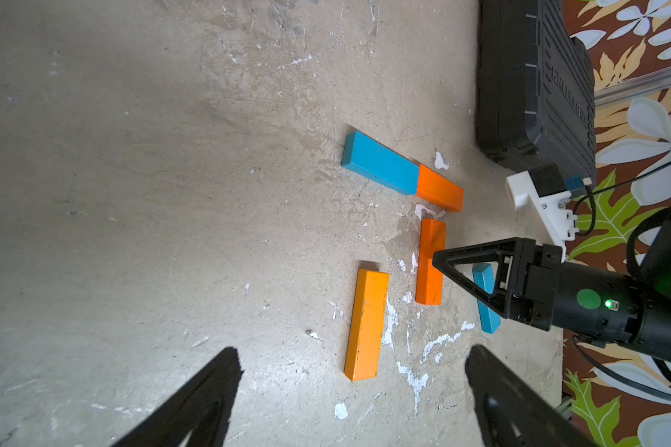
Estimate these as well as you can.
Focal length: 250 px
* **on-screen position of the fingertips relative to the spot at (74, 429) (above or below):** Above.
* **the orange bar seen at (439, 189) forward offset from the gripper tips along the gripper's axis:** 8.4 inches.
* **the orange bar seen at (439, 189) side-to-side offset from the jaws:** Right: 3.8 inches.
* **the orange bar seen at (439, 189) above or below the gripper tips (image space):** Above.
